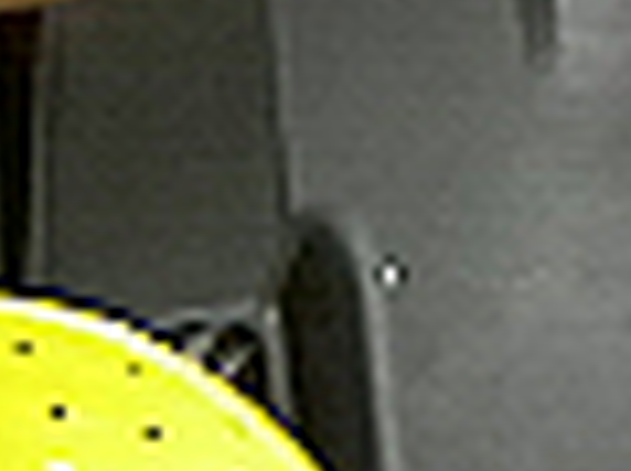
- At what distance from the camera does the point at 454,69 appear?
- About 46.8 centimeters.
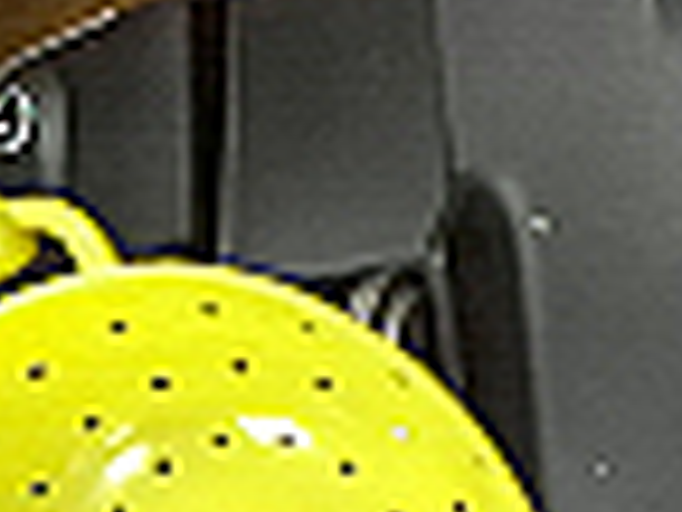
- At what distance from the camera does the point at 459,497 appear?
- About 14.1 centimeters.
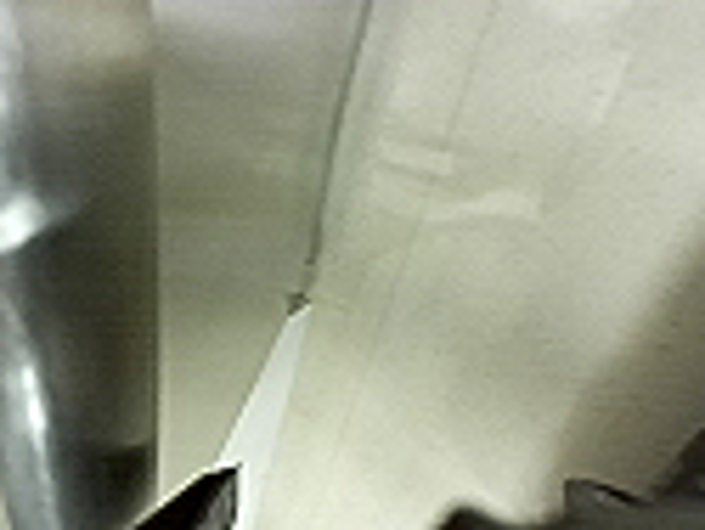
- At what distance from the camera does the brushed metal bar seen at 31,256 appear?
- About 10.1 centimeters.
